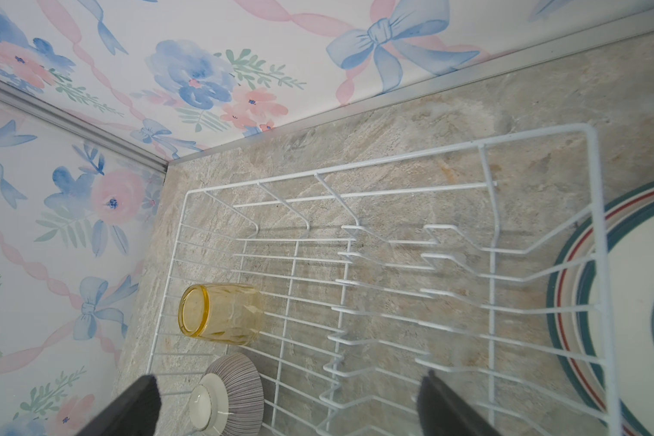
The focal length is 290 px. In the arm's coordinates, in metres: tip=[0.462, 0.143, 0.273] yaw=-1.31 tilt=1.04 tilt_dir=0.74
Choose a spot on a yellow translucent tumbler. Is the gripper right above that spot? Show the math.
Yellow translucent tumbler: at (221, 315)
Spot straight below the gripper: (449, 367)
Offset right in the picture ≈ -0.233 m
Offset up in the picture ≈ 0.058 m
Picture right, in the arm's axes = (cos(yaw), sin(yaw)) = (cos(-1.31), sin(-1.31)) = (0.258, -0.966)
Picture up, in the arm's axes = (-sin(yaw), cos(yaw)) = (0.966, 0.258)
Move = offset right · picture right + offset up · picture up = -0.233 · (0.258, -0.966) + 0.058 · (0.966, 0.258) = (-0.004, 0.240) m
Target = tip + move = (0.462, 0.143) + (-0.004, 0.240) = (0.458, 0.383) m
Length of the move = √((-0.004)² + 0.240²) = 0.240 m
Lined up (within 0.02 m)? 0.240 ≥ 0.02, so no
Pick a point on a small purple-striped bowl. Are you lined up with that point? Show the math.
Small purple-striped bowl: at (237, 402)
Spot straight below the gripper: (449, 367)
Offset right in the picture ≈ -0.235 m
Offset up in the picture ≈ -0.036 m
Picture right, in the arm's axes = (cos(yaw), sin(yaw)) = (cos(-1.31), sin(-1.31)) = (0.258, -0.966)
Picture up, in the arm's axes = (-sin(yaw), cos(yaw)) = (0.966, 0.258)
Move = offset right · picture right + offset up · picture up = -0.235 · (0.258, -0.966) + (-0.036) · (0.966, 0.258) = (-0.095, 0.218) m
Target = tip + move = (0.462, 0.143) + (-0.095, 0.218) = (0.367, 0.361) m
Length of the move = √((-0.095)² + 0.218²) = 0.238 m
Lined up (within 0.02 m)? 0.238 ≥ 0.02, so no
